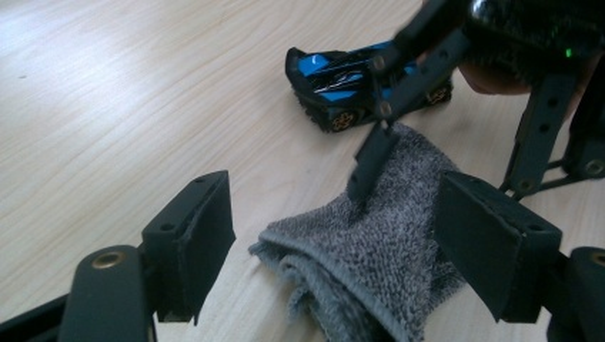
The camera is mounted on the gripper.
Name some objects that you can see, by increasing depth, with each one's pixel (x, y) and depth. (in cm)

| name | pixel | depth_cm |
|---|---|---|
| gray cloth | [373, 270] | 14.2 |
| blue black toy car | [336, 89] | 22.7 |

